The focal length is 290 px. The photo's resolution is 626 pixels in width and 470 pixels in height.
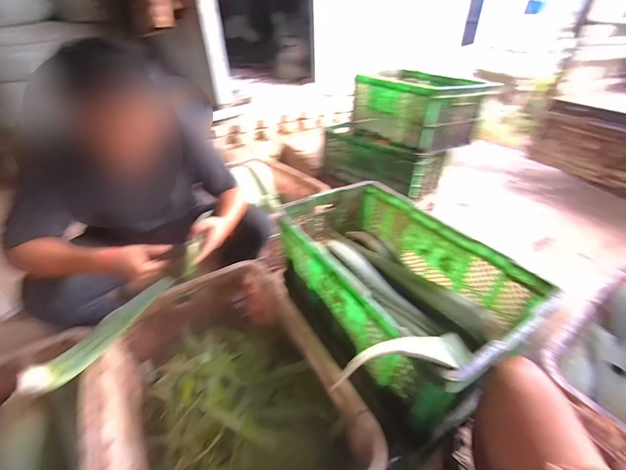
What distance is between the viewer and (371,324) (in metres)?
0.640

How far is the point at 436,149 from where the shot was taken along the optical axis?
142.8cm

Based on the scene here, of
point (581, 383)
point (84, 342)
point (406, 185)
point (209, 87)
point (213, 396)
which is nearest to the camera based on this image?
point (213, 396)

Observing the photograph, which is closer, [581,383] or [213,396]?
[213,396]

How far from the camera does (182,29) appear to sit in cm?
191.7

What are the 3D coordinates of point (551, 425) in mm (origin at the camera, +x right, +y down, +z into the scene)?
(378, 301, 465)

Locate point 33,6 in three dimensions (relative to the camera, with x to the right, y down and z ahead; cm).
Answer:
(-167.3, -136.5, 175.5)

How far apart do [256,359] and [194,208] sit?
595 mm

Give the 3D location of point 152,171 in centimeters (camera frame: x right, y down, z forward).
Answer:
(-49.8, -19.6, 91.3)

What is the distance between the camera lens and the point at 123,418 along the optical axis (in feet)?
2.155

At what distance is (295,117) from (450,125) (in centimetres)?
148.7

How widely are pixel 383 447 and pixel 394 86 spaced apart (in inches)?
56.11

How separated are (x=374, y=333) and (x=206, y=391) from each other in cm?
40.8

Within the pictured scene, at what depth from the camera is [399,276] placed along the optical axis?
35.69 inches

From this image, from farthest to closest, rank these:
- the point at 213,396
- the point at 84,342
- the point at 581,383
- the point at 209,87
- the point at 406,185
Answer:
the point at 209,87
the point at 406,185
the point at 581,383
the point at 84,342
the point at 213,396

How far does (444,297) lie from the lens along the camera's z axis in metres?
0.810

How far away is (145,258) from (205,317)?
414 mm

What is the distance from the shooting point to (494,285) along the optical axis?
796 mm

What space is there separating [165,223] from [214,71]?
145.3 centimetres

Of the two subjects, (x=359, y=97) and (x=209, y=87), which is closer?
(x=359, y=97)

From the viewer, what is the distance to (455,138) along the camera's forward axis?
4.565ft

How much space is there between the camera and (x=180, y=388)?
2.375 feet

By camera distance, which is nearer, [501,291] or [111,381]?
[111,381]
